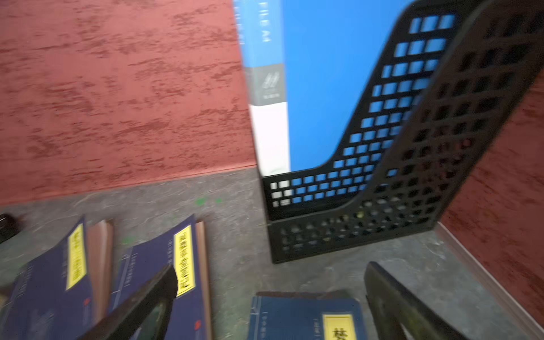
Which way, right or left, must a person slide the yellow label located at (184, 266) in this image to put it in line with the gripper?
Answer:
right
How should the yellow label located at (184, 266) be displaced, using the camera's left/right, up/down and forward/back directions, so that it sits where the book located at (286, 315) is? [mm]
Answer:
143 to the right, 34 down, 45 back
